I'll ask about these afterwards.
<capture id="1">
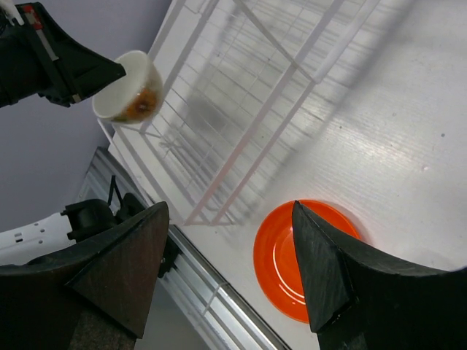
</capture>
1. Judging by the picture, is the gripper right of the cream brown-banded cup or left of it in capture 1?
right
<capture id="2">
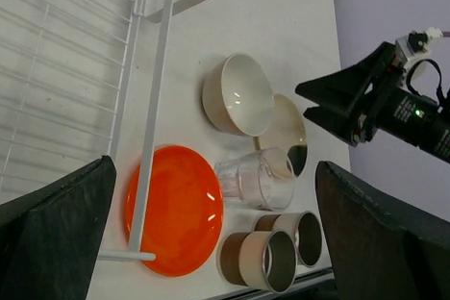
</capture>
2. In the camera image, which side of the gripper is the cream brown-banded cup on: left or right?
right
